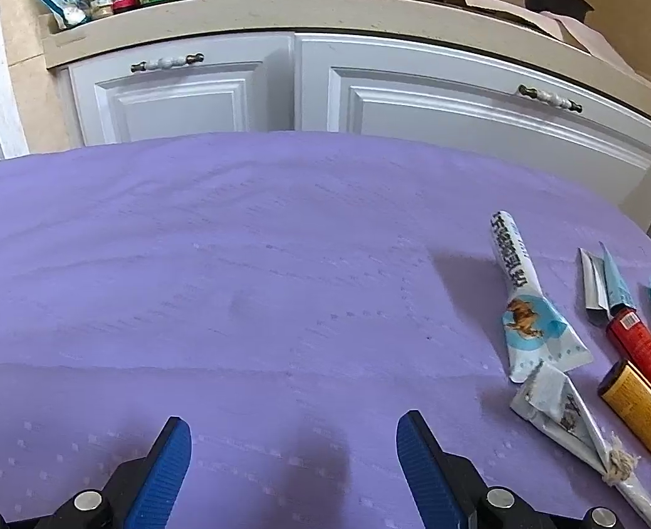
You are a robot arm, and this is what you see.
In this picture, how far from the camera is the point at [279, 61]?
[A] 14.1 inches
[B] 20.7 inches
B
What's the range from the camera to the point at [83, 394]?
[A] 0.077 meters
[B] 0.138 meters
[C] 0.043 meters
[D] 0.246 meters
B
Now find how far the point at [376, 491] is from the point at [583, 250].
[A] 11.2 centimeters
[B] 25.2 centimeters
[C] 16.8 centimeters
B
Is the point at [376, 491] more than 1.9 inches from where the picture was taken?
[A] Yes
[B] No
A
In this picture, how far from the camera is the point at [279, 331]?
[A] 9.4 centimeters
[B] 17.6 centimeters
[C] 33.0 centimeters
B
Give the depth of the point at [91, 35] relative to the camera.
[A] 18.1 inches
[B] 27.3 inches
A
